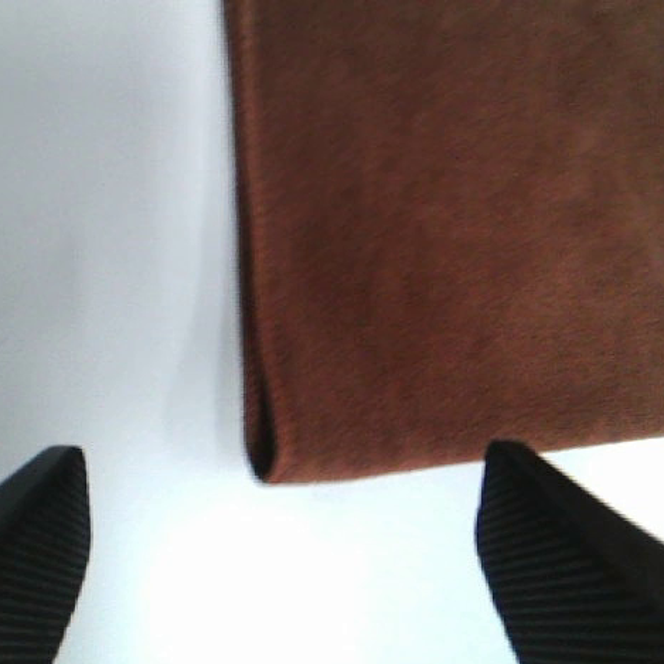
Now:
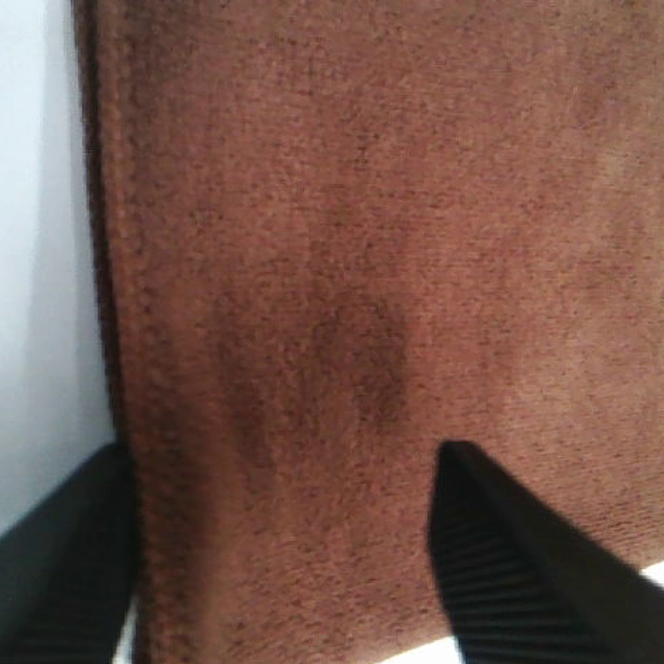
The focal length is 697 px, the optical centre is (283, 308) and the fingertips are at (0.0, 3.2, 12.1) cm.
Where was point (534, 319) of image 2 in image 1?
[532, 245]
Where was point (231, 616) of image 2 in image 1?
[322, 414]
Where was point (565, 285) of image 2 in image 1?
[555, 222]
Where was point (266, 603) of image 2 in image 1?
[344, 411]
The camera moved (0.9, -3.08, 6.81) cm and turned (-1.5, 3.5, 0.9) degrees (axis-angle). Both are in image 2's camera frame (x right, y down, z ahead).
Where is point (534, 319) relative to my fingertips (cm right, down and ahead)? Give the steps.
Same point in image 1: (532, 245)
Lens distortion: small
With the camera's turn undone = (532, 245) rotated by (1.5, -3.5, -0.9) degrees = (484, 224)
Parallax in y = 224 − 319 = -95 px
Pixels from centre = 224 − 308 = -84 px
Depth = (focal length × move down − pixels from centre × move ahead) ÷ parallax = (697 × (-3.08) − (-84) × 6.81) ÷ (-95) = (-2146.76 − (-572.04)) ÷ (-95) = -1574.72 ÷ (-95) = 16.6 cm
Right of the camera = (x − centre x) × depth ÷ focal length = (534 − 283) × 16.6 ÷ 697 = 6.0 cm
Down from the camera = (y − centre y) × depth ÷ focal length = (319 − 308) × 16.6 ÷ 697 = 0.3 cm
From the fingertips = (right, down, depth) − fingertips = (6.0, 0.3, 16.6) − (0.0, 3.2, 12.1) = (6.0, -2.9, 4.5) cm
Would closing now pinch that exact spot? no
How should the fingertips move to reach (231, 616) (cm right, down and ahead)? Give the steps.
Same point in image 1: (322, 414)
Lens distortion: small
With the camera's turn undone = (322, 414) rotated by (1.5, -3.5, -0.9) degrees = (281, 395)
Parallax in y = 395 − 616 = -221 px
Pixels from centre = 395 − 308 = 87 px
Depth = (focal length × move down − pixels from centre × move ahead) ÷ parallax = (697 × (-3.08) − 87 × 6.81) ÷ (-221) = (-2146.76 − 592.47) ÷ (-221) = -2739.23 ÷ (-221) = 12.4 cm
Right of the camera = (x − centre x) × depth ÷ focal length = (231 − 283) × 12.4 ÷ 697 = -0.9 cm
Down from the camera = (y − centre y) × depth ÷ focal length = (616 − 308) × 12.4 ÷ 697 = 5.5 cm
From the fingertips = (right, down, depth) − fingertips = (-0.9, 5.5, 12.4) − (0.0, 3.2, 12.1) = (-0.9, 2.3, 0.3) cm
Would closing now pinch that exact spot? no
